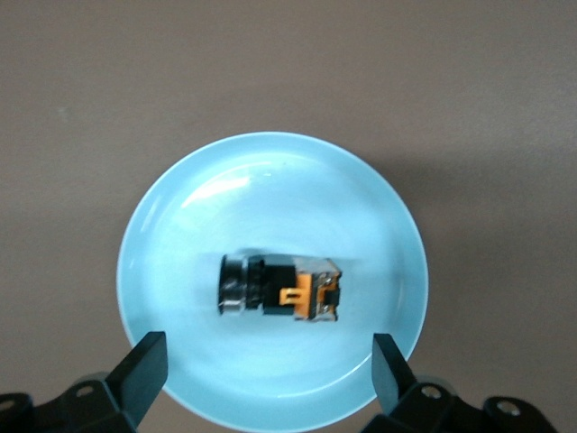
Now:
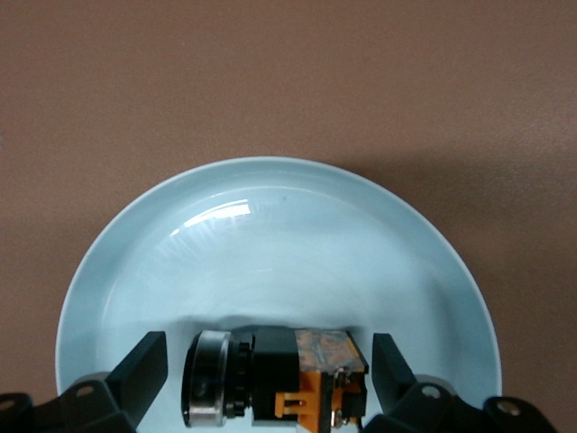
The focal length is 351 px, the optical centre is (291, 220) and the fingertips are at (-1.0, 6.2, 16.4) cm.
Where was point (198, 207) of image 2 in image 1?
[219, 168]
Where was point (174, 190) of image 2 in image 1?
[205, 156]
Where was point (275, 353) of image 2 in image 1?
[279, 265]
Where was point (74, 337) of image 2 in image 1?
[131, 264]
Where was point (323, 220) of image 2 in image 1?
[311, 180]
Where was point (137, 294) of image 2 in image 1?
[175, 232]
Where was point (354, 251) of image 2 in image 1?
[335, 202]
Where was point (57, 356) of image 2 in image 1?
[120, 277]
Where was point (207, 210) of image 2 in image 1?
[226, 171]
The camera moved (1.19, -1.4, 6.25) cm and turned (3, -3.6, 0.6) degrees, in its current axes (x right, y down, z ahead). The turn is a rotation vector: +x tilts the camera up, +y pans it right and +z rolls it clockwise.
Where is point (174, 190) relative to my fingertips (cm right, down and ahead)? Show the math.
In image 1: (205, 156)
Lens distortion: small
With the camera's turn undone = (205, 156) rotated by (-3, 3.6, -0.6) degrees = (228, 176)
Shift in x = 228 - 174 = 54 px
Pixels from centre = 228 - 291 = -63 px
Depth = (focal length * move right - pixels from centre * move ahead) / shift = (351 * 1.19 - (-63) * 6.25) / 54 = (417.69 - (-393.75)) / 54 = 811.44 / 54 = 15.0 cm
Right of the camera = (x - centre x) * depth / focal length = (174 - 291) * 15.0 / 351 = -5.0 cm
Down from the camera = (y - centre y) * depth / focal length = (190 - 220) * 15.0 / 351 = -1.3 cm
From the fingertips = (right, down, depth) - fingertips = (-5.0, -1.3, 15.0) - (-1.0, 6.2, 16.4) = (-4.0, -7.5, -1.4) cm
Between the fingers? no
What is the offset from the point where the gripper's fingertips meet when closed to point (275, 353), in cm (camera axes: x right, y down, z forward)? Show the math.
In image 1: (279, 265)
Lens distortion: small
With the camera's turn undone = (279, 265) rotated by (-3, 3.6, -0.6) degrees = (302, 284)
Shift in y = 284 - 353 = -69 px
Pixels from centre = 284 - 220 = 64 px
Depth = (focal length * move down - pixels from centre * move ahead) / shift = (351 * (-1.4) - 64 * 6.25) / (-69) = (-491.4 - 400) / (-69) = -891.4 / (-69) = 12.9 cm
Right of the camera = (x - centre x) * depth / focal length = (275 - 291) * 12.9 / 351 = -0.6 cm
Down from the camera = (y - centre y) * depth / focal length = (353 - 220) * 12.9 / 351 = 4.9 cm
From the fingertips = (right, down, depth) - fingertips = (-0.6, 4.9, 12.9) - (-1.0, 6.2, 16.4) = (0.4, -1.3, -3.5) cm
Between the fingers? maybe
